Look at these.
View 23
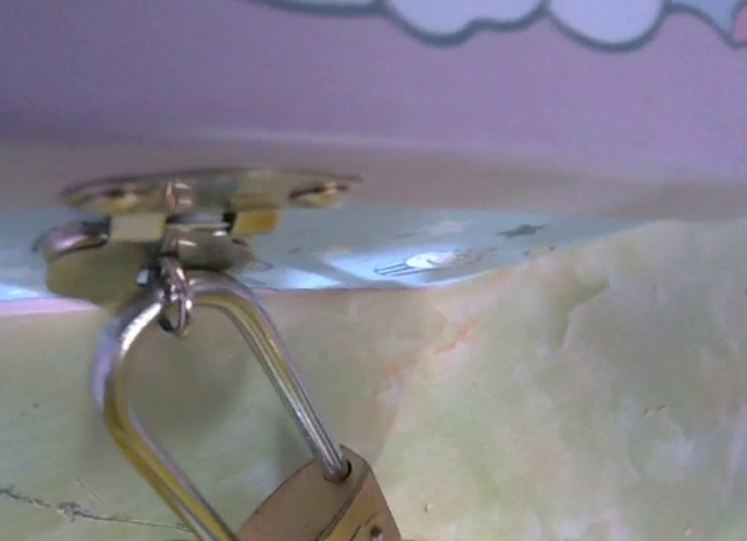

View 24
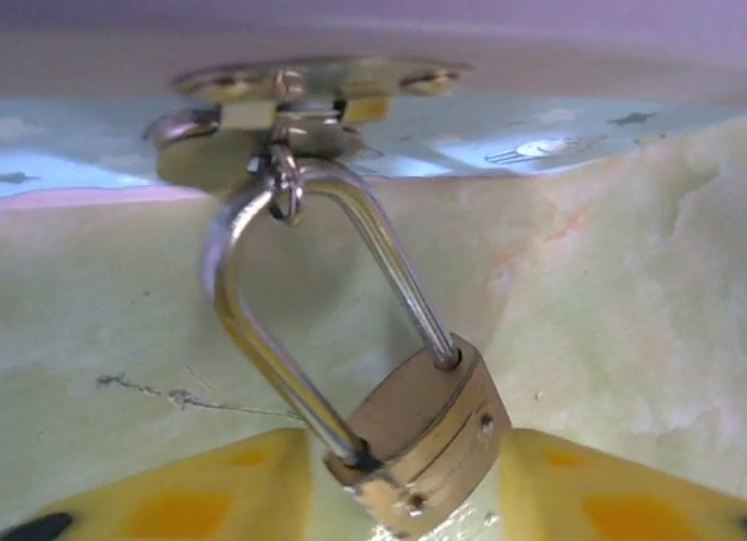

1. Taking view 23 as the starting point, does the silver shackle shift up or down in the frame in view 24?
up
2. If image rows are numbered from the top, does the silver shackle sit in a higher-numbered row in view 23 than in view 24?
yes
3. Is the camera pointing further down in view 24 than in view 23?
yes
